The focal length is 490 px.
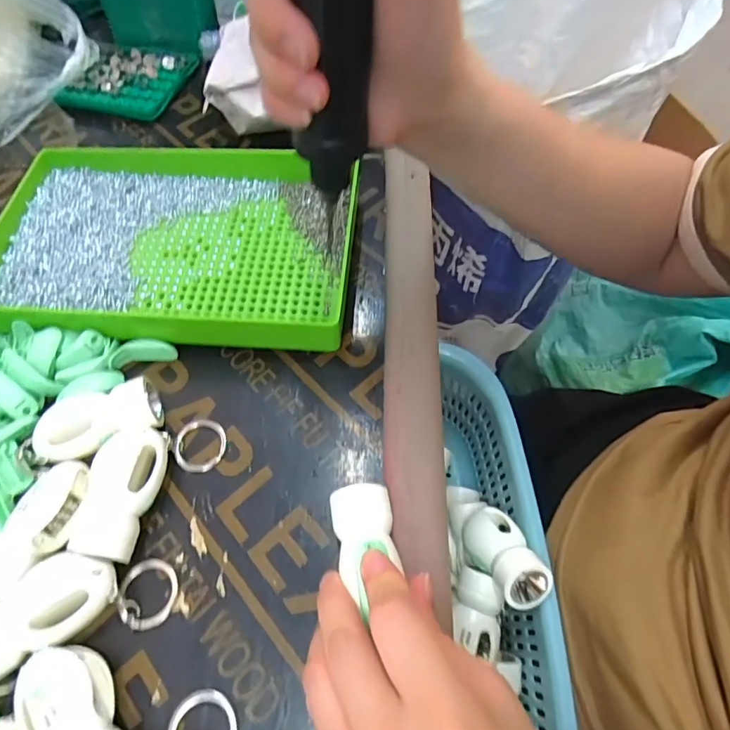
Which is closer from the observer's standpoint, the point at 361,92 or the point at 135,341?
the point at 361,92

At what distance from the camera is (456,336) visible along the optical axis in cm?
87.9

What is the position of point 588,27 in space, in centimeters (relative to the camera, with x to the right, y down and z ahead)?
(27.7, -42.1, 60.4)

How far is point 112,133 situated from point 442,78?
35.9 centimetres

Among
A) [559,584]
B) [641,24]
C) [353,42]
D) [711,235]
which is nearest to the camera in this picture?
[353,42]

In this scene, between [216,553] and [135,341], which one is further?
[135,341]

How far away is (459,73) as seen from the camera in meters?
0.198

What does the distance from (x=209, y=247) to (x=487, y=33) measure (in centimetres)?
55.7

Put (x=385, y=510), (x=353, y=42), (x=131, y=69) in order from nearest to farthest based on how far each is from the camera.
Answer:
(x=353, y=42) → (x=385, y=510) → (x=131, y=69)

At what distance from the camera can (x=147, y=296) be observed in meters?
0.320

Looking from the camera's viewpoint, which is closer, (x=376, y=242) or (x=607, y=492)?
(x=607, y=492)

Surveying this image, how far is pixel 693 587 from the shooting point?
27.9 centimetres

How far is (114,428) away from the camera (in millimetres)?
267

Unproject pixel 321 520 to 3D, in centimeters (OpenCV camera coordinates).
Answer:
(-2.4, 8.3, 26.3)

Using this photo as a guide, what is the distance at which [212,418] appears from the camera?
29.1 centimetres

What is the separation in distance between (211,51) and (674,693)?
592mm

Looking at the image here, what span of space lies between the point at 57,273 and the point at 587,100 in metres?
0.439

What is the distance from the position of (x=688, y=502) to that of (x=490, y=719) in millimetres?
201

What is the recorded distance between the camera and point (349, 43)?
0.609 ft

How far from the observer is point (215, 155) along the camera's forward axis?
0.347 m

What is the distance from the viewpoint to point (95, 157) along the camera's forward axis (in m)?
0.355

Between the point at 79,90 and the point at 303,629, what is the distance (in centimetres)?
49.1

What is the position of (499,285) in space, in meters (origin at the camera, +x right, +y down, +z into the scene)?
(0.181, -0.108, 0.665)
